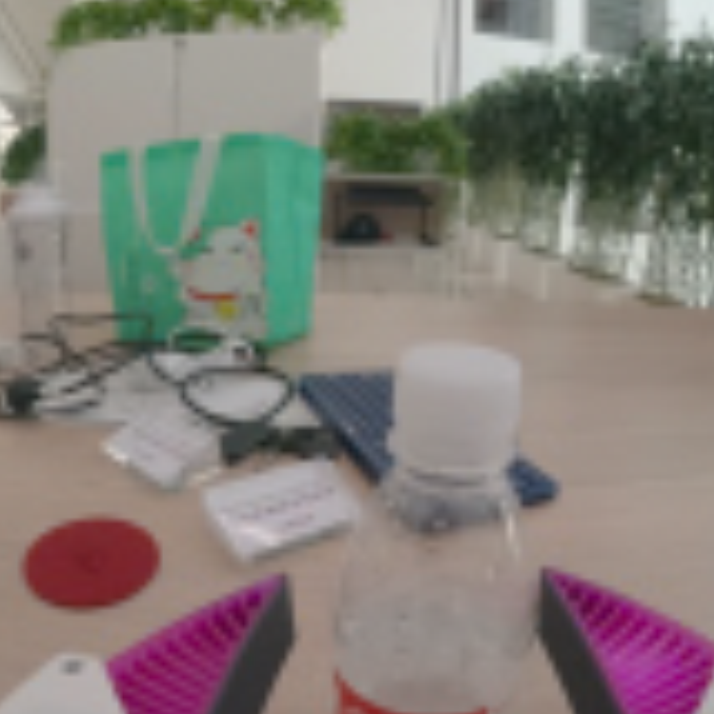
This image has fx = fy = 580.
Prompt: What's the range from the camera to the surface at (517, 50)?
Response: 6.011 metres.

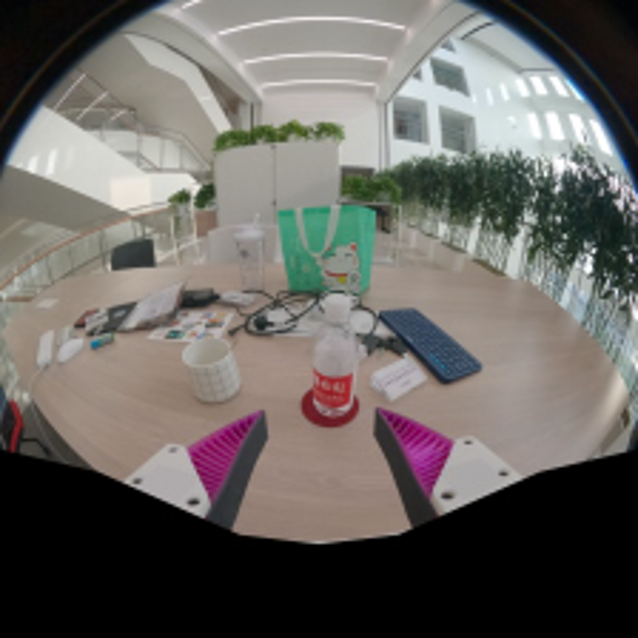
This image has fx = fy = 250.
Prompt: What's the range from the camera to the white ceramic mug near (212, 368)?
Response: 0.321 metres.

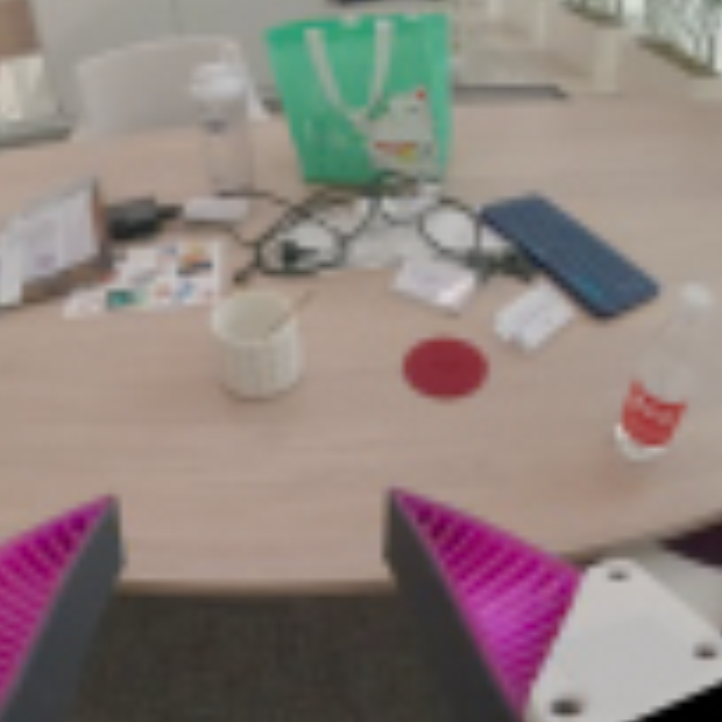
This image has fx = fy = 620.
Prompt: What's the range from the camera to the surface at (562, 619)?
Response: 0.097 metres.

